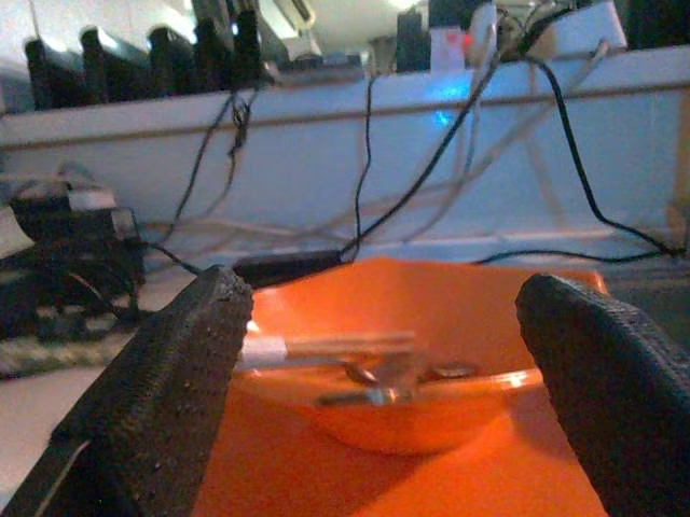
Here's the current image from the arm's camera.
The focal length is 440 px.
Give me the range from the camera to the spot at pixel [581, 404].
[A] 248 mm
[B] 138 mm
[C] 77 mm
[D] 444 mm
[C]
So how far is the spot at pixel [245, 304] from the spot at pixel [299, 345]?
[A] 32 mm
[B] 115 mm
[C] 61 mm
[B]
How far is the spot at pixel [245, 304] from where the picture was taken?
[A] 99 mm
[B] 183 mm
[C] 53 mm
[A]
Quick one: depth of the spot at pixel [29, 252]?
[A] 254 mm
[B] 466 mm
[B]
